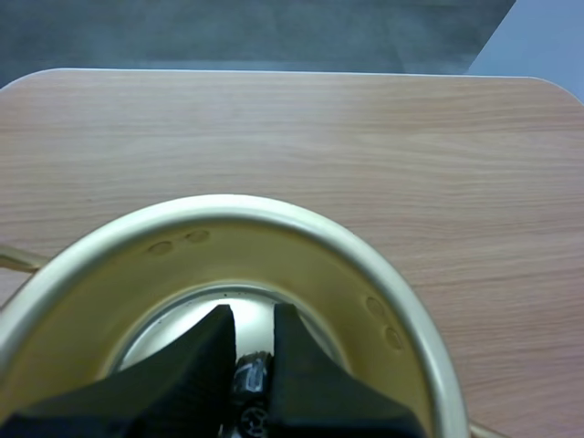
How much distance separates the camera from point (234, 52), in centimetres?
126.9
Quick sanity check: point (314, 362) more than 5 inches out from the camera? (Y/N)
N.
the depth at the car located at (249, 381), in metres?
0.101
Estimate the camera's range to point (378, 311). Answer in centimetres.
14.3
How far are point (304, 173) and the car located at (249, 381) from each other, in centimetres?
15.2
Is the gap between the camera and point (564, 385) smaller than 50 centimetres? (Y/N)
Y.
